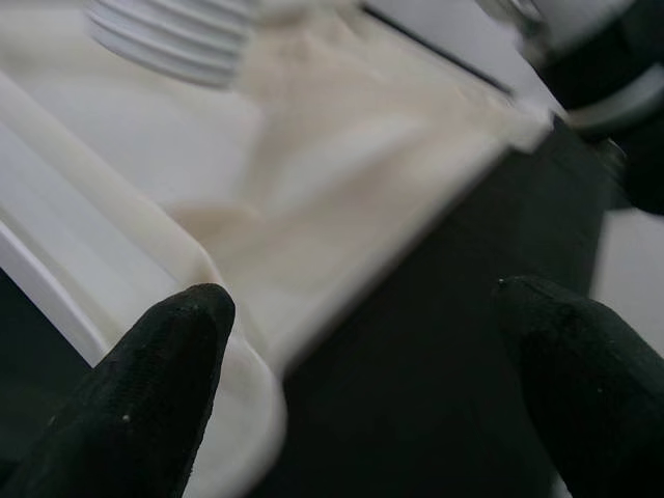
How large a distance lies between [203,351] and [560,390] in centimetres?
6.5

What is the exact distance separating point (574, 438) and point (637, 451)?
1.2 cm

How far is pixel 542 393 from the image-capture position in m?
0.078

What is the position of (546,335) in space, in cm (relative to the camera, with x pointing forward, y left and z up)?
(7.8, -3.9, -1.6)

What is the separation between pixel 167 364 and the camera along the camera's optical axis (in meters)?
0.068

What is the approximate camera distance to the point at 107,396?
6.0 centimetres

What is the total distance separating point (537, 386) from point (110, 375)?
7.4 centimetres

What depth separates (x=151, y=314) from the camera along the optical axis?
77 millimetres

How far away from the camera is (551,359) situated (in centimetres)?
7.6

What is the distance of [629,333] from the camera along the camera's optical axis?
6.8 cm

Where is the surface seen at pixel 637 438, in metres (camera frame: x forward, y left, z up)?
(0.058, -0.042, -0.026)

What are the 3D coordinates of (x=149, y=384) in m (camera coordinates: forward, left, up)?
(0.063, 0.028, -0.020)

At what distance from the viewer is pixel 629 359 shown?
0.064 metres

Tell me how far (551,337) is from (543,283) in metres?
0.014

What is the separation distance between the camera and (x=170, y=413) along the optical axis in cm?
6.7

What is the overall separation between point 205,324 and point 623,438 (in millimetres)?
71

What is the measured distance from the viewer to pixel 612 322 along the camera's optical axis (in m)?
0.071
